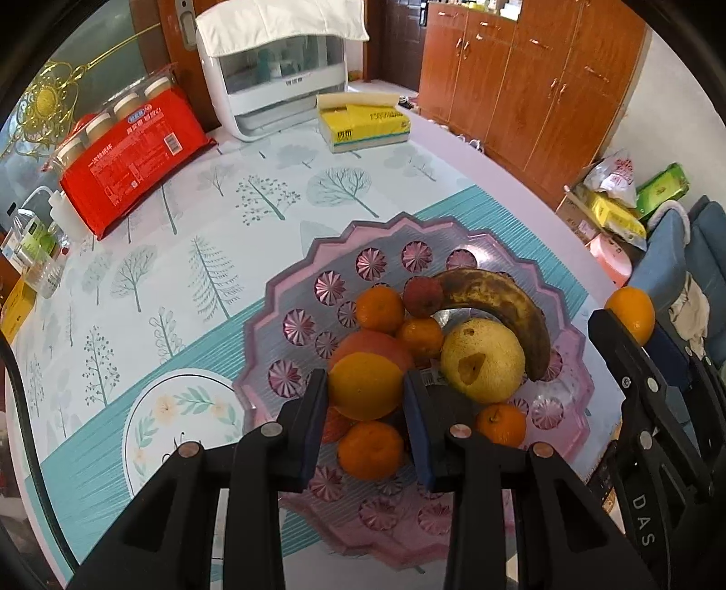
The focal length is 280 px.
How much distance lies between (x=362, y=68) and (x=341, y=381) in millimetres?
3510

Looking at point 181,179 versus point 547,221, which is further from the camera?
point 181,179

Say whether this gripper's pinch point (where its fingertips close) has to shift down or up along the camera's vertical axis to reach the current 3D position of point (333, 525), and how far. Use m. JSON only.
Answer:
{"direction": "down", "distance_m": 0.099}

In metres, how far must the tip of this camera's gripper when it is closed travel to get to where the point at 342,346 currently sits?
0.07

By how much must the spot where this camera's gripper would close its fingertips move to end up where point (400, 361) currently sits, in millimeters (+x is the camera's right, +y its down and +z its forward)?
(27, 2, 57)

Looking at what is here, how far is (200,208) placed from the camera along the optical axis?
0.34 m

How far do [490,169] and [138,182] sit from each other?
604 millimetres

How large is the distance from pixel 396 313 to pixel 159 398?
254 mm

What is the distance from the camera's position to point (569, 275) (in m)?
0.29

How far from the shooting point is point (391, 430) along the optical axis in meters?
0.17

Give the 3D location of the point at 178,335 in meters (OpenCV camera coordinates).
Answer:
(-0.200, 0.030, 0.257)

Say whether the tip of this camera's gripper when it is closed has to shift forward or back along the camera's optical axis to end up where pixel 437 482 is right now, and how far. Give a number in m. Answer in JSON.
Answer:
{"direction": "back", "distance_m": 0.069}

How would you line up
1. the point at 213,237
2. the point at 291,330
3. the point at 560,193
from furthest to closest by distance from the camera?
1. the point at 560,193
2. the point at 213,237
3. the point at 291,330

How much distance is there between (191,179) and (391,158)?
1.123ft

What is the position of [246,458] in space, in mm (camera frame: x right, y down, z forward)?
(-30, 39, 61)

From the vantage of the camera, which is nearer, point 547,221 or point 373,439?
point 373,439

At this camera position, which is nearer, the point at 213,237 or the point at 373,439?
the point at 373,439

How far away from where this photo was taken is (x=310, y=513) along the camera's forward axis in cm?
13.5

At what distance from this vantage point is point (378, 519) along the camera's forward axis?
0.15 metres

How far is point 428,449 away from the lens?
2.74 inches

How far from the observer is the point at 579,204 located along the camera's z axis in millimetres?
1006

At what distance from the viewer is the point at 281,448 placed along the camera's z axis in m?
0.07

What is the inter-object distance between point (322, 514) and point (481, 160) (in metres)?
0.51

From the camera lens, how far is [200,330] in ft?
0.85

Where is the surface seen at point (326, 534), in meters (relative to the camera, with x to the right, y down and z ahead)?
(-0.021, 0.136, 0.126)

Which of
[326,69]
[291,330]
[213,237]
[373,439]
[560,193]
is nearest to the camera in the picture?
[373,439]

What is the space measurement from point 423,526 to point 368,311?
167 millimetres
